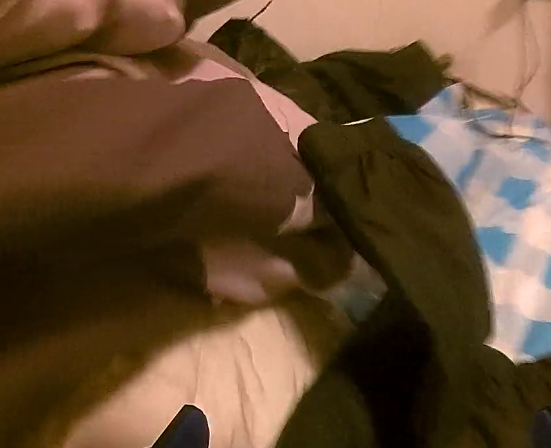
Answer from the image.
**Need depth of pixel (538,42) from the camera. (in mm) Number only.**
774

**does pixel (169,400) exceed 300 millimeters in distance from the camera
Answer yes or no.**
no

**how far apart pixel (538,42) and pixel (189,394)
(in mm) Number only.**
1053

**Of the two, pixel (509,96) and pixel (343,336), which is closest to the camera?**
pixel (343,336)

